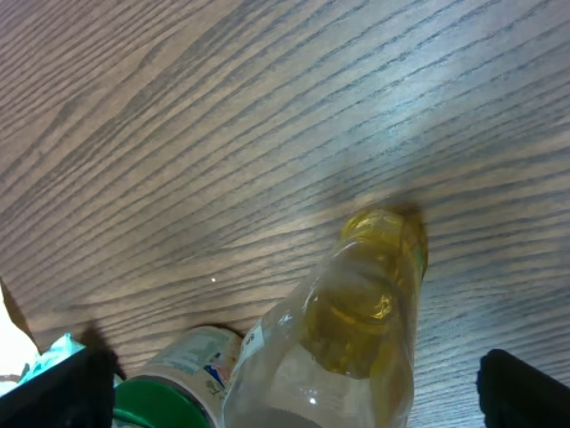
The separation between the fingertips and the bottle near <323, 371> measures 0.014 m.
